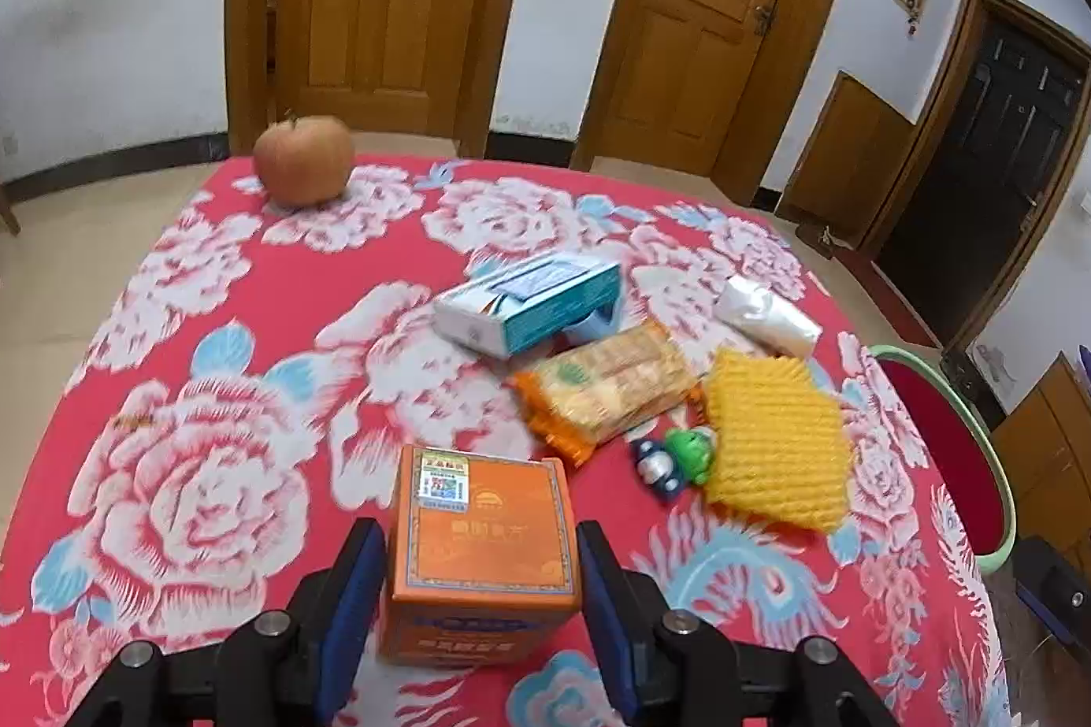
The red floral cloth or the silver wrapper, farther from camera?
silver wrapper
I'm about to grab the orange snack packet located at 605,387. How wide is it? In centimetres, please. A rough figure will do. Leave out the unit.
4
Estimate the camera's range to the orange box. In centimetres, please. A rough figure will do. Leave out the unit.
10
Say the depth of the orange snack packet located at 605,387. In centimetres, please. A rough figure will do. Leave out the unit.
20
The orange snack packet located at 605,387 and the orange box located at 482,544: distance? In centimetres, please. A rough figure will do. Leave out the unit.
11
